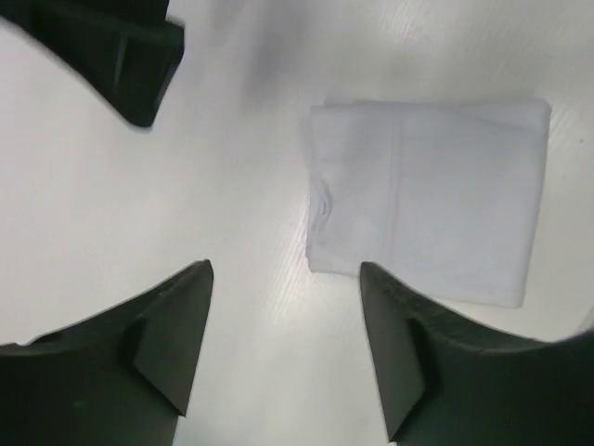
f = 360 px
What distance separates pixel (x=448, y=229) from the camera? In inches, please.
12.9
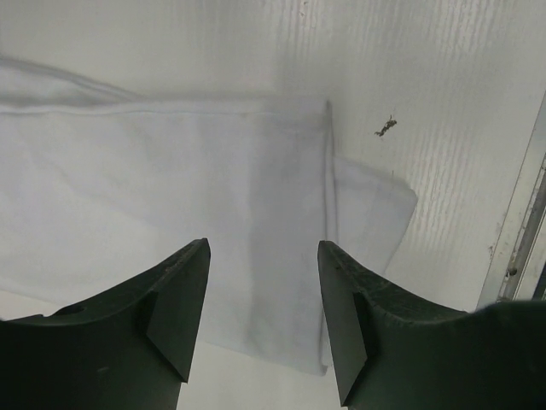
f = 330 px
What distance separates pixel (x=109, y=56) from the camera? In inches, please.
7.6
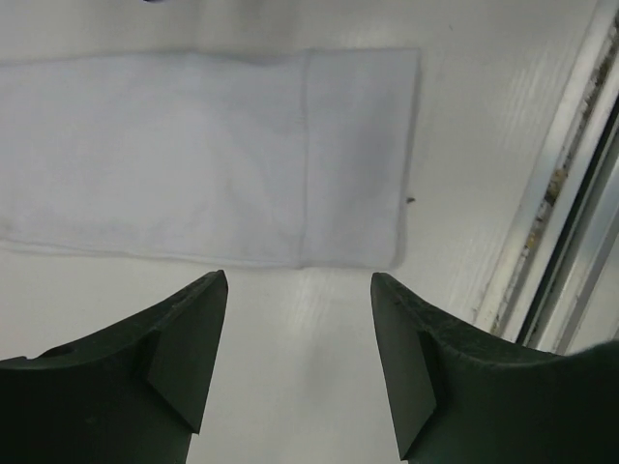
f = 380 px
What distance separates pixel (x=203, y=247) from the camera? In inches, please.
11.7
